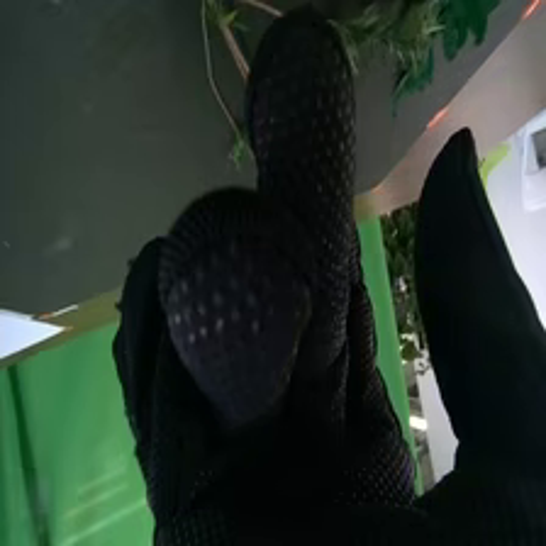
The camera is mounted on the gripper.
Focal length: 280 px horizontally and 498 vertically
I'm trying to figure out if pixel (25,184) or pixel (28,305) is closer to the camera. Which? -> Pixel (25,184).
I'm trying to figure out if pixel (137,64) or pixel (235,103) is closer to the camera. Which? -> Pixel (137,64).
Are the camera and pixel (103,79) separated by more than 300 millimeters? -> No.
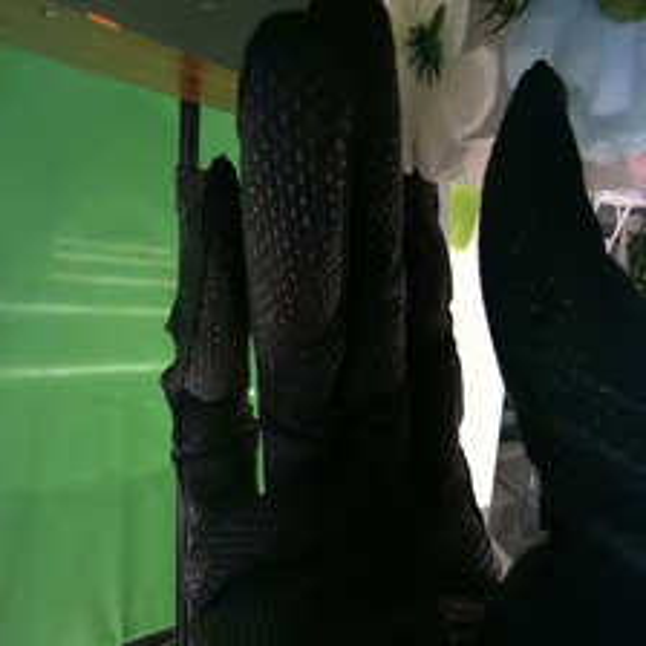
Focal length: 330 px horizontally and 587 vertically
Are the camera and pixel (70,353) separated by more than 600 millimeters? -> Yes.
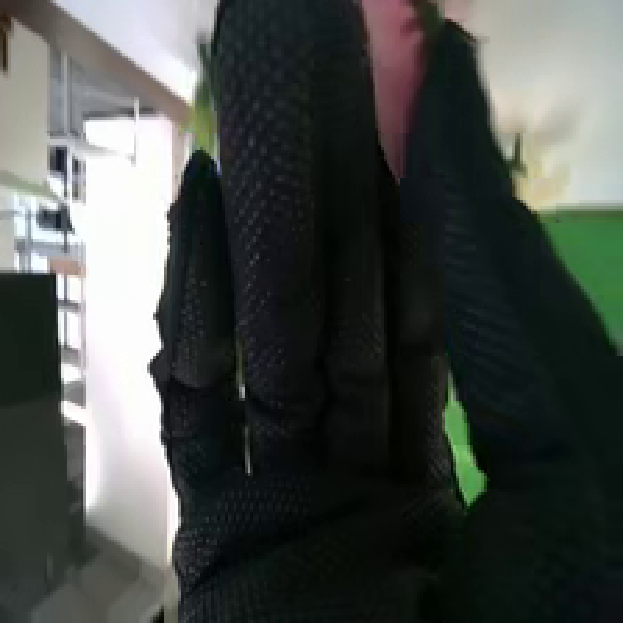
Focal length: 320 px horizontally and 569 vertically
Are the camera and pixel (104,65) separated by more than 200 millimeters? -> No.
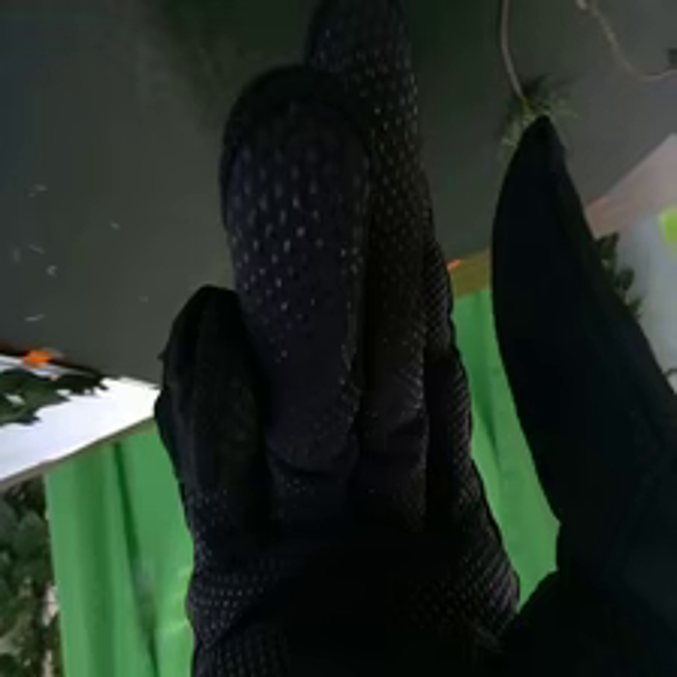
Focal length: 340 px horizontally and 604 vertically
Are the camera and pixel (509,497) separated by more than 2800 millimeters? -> No.
